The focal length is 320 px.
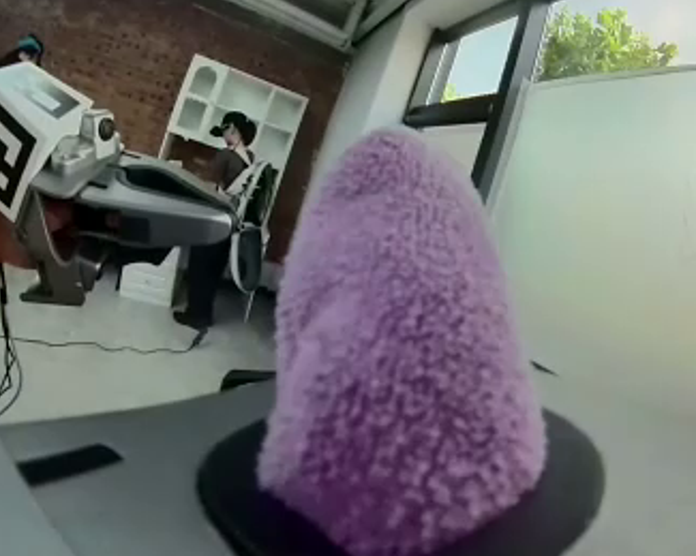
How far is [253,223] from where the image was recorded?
237.8 centimetres

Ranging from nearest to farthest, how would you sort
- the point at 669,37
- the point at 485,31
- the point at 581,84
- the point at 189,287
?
the point at 669,37 < the point at 581,84 < the point at 485,31 < the point at 189,287

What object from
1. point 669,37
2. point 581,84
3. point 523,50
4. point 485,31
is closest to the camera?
point 669,37

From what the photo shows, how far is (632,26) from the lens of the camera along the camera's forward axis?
0.64m

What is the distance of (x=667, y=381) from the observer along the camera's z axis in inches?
24.37

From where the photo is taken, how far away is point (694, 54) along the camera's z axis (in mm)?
465

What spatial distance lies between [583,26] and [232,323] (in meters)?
2.94

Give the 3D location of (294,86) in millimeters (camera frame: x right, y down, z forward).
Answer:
(-571, -1773, 2707)

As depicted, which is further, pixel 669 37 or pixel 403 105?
pixel 403 105

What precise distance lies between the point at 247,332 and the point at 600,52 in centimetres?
278.8

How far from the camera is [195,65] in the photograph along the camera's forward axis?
6.998ft

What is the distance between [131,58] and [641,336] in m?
3.74

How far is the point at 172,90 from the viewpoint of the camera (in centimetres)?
242.1

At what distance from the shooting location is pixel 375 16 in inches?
80.00

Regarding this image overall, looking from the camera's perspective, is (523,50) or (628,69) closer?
(628,69)

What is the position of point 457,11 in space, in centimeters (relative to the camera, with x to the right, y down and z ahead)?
(64.2, -165.4, 148.0)

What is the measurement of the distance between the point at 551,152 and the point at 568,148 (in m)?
0.08

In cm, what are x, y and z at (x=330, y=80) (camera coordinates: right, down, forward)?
(-23.0, -191.3, 277.7)

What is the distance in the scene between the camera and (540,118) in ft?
3.49

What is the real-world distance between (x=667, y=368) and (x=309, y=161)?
305.1 cm

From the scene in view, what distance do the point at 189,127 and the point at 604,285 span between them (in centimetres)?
289.2

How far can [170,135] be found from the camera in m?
2.36

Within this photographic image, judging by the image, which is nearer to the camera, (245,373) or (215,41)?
(245,373)
